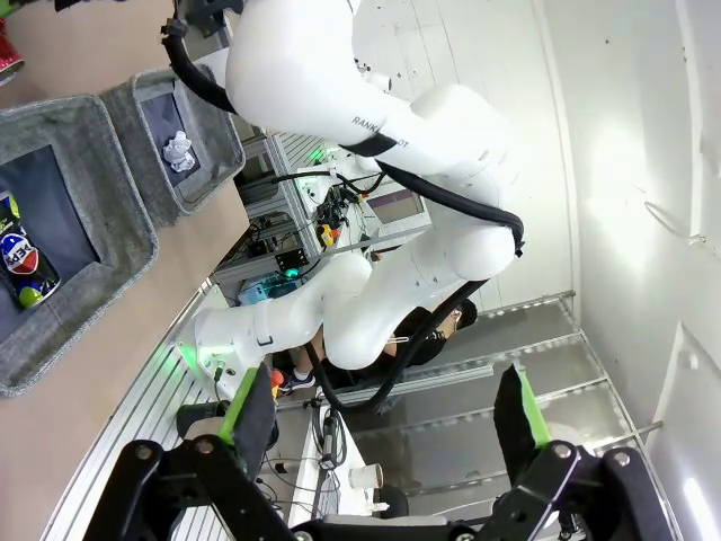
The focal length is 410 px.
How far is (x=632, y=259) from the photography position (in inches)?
94.94

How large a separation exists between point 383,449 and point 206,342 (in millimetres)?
2798

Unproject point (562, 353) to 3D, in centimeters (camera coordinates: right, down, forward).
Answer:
(183.4, 71.4, 345.3)

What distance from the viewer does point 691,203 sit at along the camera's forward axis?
1613mm

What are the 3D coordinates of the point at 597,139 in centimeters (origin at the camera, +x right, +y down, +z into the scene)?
(167.0, -98.3, 249.7)

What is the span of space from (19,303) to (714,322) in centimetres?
252.6

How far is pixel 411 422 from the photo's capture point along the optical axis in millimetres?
3369

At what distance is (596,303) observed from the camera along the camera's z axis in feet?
10.477

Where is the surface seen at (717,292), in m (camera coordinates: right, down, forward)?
(1.783, 0.082, 1.518)

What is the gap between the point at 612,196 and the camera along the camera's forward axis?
99.40 inches

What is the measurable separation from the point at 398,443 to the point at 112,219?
3225mm

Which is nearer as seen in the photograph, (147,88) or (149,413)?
(147,88)

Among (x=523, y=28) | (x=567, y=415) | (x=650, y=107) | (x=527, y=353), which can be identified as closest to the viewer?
(x=650, y=107)

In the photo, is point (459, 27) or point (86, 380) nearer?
point (86, 380)

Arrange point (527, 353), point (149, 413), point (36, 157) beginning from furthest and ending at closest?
point (527, 353), point (149, 413), point (36, 157)

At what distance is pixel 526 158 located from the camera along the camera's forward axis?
318.2 centimetres

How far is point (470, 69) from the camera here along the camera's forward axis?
2.885 metres

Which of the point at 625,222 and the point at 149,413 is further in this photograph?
the point at 625,222

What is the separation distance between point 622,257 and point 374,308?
262.1 centimetres

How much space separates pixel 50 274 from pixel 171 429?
18.94 inches

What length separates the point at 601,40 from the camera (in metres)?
1.994

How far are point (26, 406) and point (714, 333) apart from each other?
2.534 m

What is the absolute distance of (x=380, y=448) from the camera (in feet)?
10.678
